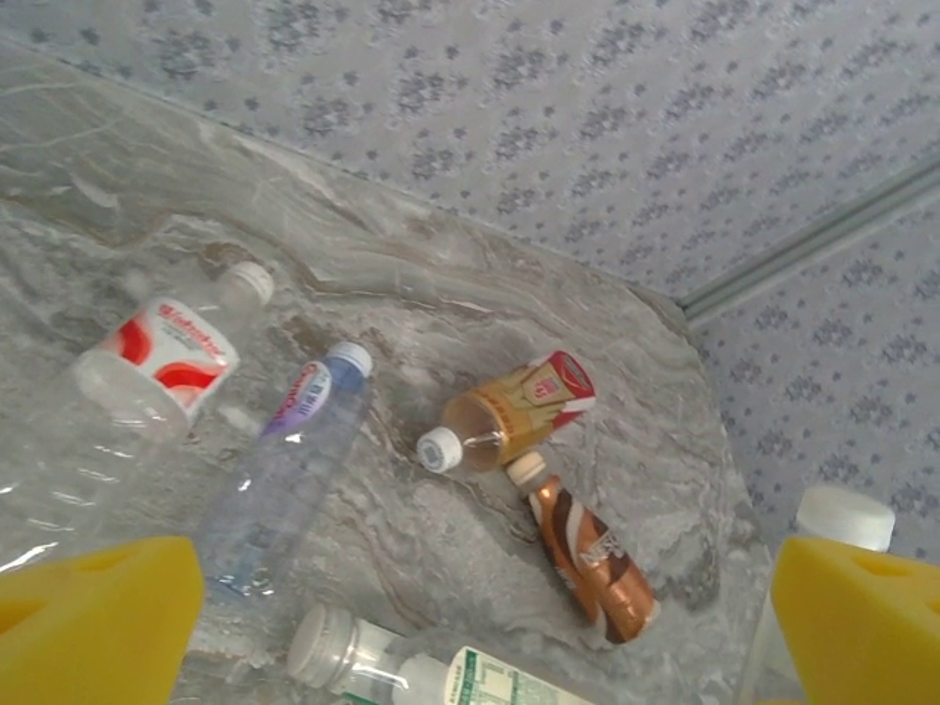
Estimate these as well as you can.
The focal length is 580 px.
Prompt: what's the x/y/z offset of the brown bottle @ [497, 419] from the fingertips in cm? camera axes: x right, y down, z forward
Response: [1.4, 1.4, 34.0]

